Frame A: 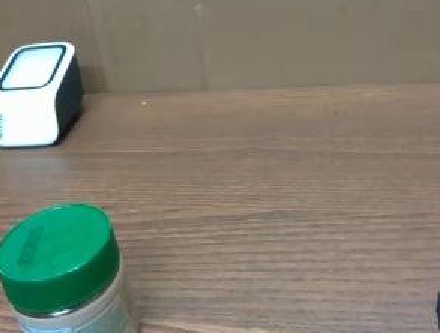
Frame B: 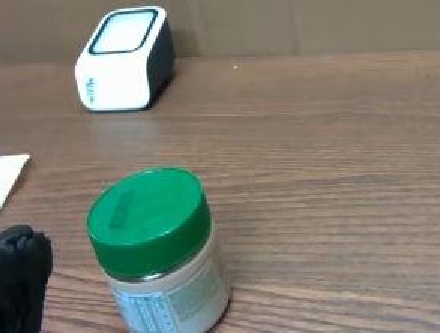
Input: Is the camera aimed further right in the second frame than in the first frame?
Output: no
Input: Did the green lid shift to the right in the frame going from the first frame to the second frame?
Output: yes
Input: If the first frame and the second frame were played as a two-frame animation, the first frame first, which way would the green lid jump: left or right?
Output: right
